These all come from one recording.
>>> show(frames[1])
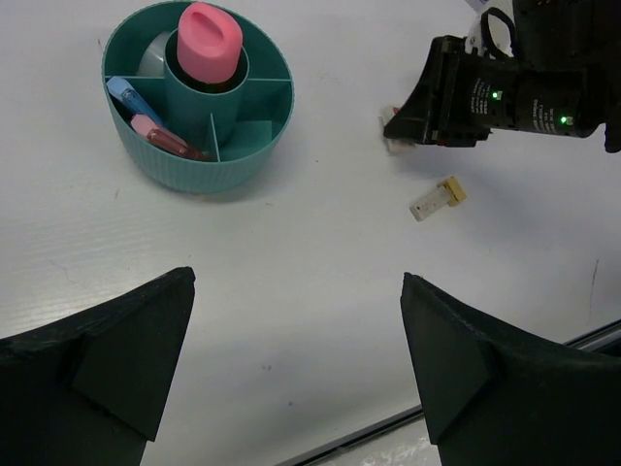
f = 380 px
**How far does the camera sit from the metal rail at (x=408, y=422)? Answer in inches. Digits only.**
15.1

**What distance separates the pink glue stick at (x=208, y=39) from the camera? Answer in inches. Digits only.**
9.8

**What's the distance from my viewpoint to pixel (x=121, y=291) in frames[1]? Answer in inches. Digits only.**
13.0

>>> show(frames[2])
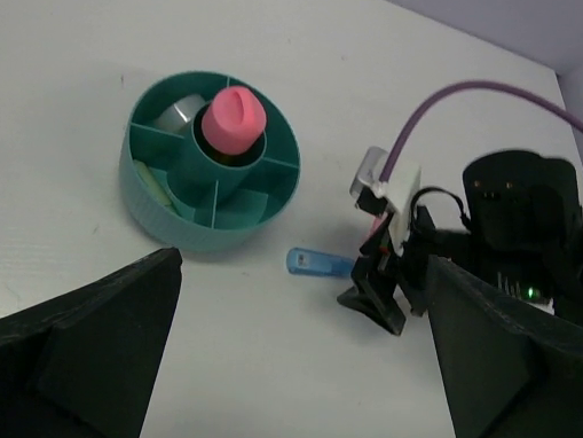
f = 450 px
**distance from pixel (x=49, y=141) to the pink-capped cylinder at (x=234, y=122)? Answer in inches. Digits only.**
7.7

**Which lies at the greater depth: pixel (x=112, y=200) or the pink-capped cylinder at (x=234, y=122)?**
pixel (x=112, y=200)

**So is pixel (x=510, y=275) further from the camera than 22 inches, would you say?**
no

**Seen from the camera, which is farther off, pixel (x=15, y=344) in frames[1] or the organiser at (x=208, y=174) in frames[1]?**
organiser at (x=208, y=174) in frames[1]

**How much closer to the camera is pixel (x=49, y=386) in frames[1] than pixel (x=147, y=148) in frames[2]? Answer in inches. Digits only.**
12.3

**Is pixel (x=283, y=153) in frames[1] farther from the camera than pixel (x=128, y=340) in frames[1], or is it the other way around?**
pixel (x=283, y=153) in frames[1]

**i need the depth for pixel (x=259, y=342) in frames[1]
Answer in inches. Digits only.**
14.1

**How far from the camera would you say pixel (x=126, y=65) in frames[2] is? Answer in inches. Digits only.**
18.4

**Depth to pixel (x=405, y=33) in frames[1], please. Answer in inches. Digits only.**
20.5

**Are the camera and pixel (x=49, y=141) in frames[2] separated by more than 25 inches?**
no

